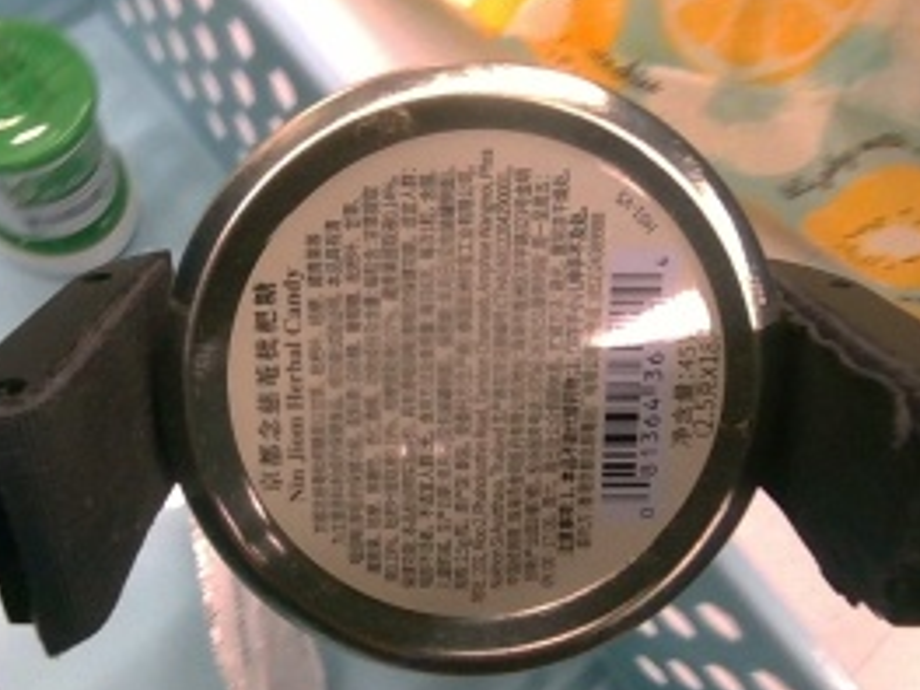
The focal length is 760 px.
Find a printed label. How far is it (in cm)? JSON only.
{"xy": [480, 366], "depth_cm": 7.6}
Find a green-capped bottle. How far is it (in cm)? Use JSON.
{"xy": [1, 85], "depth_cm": 16.3}
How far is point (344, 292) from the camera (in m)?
0.075
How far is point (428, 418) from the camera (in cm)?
7.7
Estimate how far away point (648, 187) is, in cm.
7.4
